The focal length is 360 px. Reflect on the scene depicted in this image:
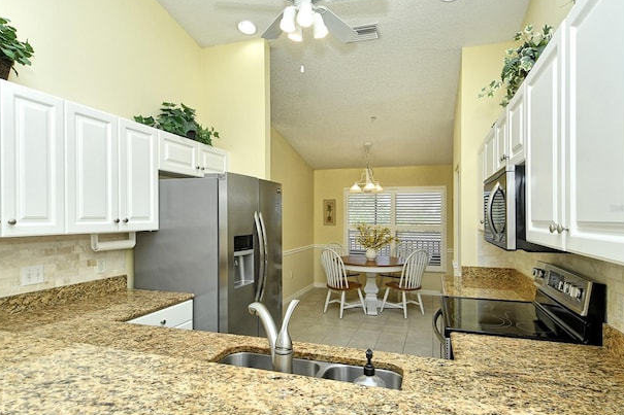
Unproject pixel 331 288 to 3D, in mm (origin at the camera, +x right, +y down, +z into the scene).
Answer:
(289, 1189, 5206)

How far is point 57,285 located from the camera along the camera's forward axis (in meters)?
2.22

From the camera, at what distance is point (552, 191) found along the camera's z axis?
117cm

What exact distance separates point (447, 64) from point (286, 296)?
13.3ft

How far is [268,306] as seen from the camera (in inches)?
115

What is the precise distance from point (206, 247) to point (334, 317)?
3.04 meters

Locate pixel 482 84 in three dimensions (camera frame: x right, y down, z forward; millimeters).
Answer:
(1492, -1075, 3111)

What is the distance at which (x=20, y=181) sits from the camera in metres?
1.70

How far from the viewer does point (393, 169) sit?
22.1 ft

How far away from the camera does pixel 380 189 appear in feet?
17.9

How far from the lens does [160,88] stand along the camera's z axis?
10.0ft

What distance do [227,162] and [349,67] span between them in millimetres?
1594

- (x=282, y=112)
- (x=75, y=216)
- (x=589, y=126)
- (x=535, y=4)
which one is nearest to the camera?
(x=589, y=126)

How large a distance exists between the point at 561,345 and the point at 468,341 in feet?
1.17

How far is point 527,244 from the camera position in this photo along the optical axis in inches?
65.7

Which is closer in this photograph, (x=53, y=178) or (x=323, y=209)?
(x=53, y=178)

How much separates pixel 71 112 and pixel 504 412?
2.29m

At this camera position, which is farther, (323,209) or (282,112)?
(323,209)

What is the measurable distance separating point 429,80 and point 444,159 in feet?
8.29

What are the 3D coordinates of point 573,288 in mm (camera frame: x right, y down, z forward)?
(1161, 361, 1566)

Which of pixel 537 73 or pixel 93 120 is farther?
pixel 93 120

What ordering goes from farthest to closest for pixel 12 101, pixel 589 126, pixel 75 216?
1. pixel 75 216
2. pixel 12 101
3. pixel 589 126

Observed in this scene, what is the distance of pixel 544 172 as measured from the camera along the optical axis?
1264 mm
